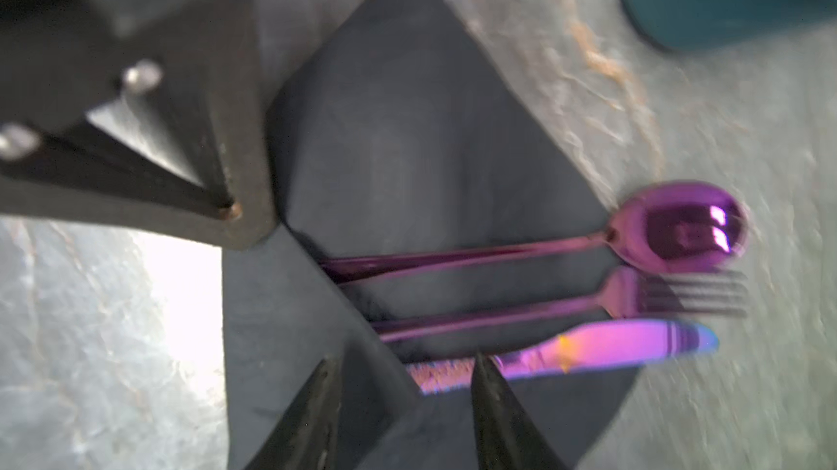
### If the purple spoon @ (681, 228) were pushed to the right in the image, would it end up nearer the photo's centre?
no

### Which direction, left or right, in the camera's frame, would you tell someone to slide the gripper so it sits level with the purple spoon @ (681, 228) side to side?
right

